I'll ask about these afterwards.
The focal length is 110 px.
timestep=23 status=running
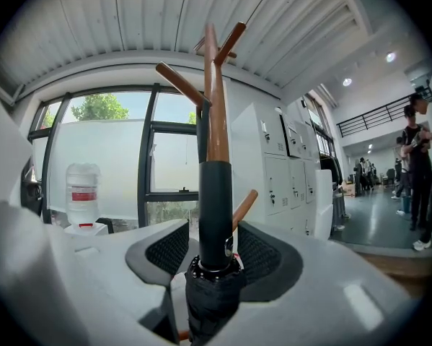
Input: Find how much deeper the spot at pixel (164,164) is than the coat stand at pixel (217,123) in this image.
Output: Relative to the coat stand at pixel (217,123), the spot at pixel (164,164) is further back by 40.9 inches.
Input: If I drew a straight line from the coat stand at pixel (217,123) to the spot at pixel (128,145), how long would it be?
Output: The distance of the coat stand at pixel (217,123) from the spot at pixel (128,145) is about 55.1 inches.
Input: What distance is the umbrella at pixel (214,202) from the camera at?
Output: In this image, the depth of the umbrella at pixel (214,202) is roughly 4.0 inches.
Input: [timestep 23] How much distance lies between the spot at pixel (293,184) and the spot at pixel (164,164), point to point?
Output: The segment joining the spot at pixel (293,184) and the spot at pixel (164,164) has a length of 51.6 inches.
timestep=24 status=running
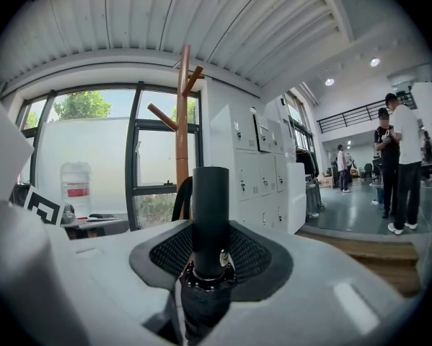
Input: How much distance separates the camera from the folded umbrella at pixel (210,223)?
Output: The estimated depth of the folded umbrella at pixel (210,223) from the camera is 3.7 inches.
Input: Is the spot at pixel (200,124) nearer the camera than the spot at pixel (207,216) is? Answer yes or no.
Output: no
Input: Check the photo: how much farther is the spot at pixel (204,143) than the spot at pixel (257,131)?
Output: The front-to-back separation from the spot at pixel (257,131) back to the spot at pixel (204,143) is 14.8 inches.
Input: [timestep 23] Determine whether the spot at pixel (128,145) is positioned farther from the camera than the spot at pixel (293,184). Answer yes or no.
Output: yes
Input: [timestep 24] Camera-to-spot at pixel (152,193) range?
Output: The estimated depth of the spot at pixel (152,193) from the camera is 46.6 inches.
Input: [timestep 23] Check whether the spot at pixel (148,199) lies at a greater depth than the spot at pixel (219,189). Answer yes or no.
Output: yes
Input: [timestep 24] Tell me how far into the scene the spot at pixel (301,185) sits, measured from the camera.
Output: The z-distance from the camera to the spot at pixel (301,185) is 55.1 inches.
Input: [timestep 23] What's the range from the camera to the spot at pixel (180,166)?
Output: Seen from the camera, the spot at pixel (180,166) lies at a depth of 48.5 inches.
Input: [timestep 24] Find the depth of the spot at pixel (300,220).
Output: The camera is separated from the spot at pixel (300,220) by 53.2 inches.
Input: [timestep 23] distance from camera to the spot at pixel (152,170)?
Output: The camera is separated from the spot at pixel (152,170) by 43.9 inches.
